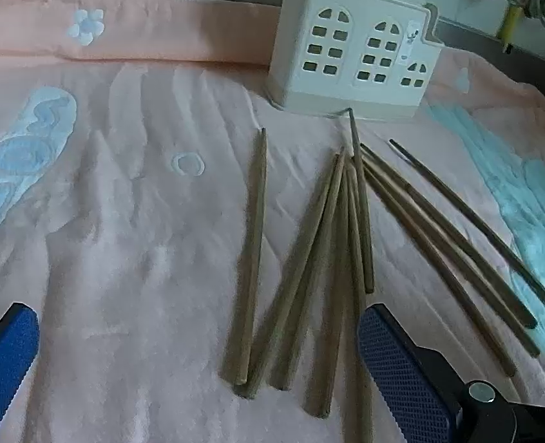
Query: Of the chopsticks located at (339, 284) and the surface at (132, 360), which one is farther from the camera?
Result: chopsticks located at (339, 284)
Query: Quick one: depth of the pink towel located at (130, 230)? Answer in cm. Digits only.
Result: 24.2
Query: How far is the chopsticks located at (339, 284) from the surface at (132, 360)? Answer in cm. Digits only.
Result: 13.6
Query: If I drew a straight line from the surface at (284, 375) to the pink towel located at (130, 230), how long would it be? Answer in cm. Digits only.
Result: 13.1
